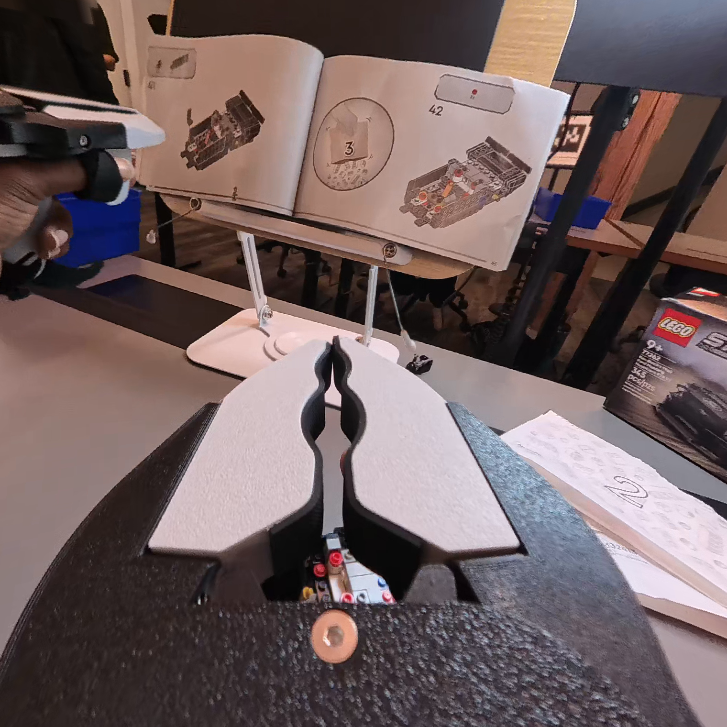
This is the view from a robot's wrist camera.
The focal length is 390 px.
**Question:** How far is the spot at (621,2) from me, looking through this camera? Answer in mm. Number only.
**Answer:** 353

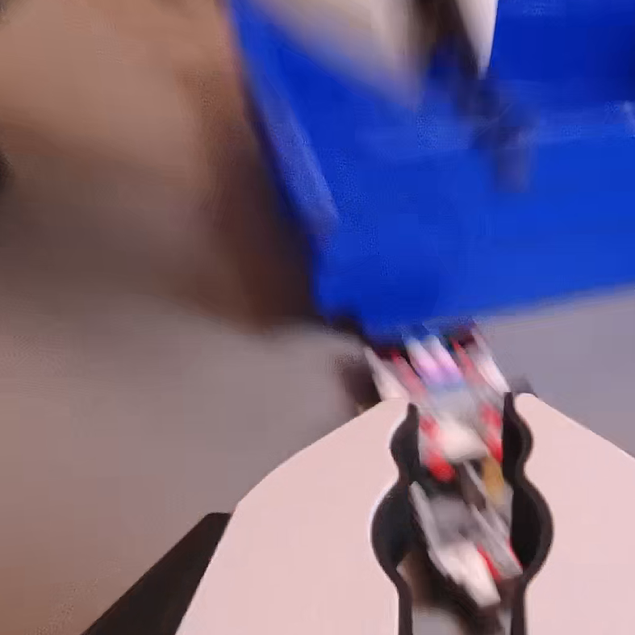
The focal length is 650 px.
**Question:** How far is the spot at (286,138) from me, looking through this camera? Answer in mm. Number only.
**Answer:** 286

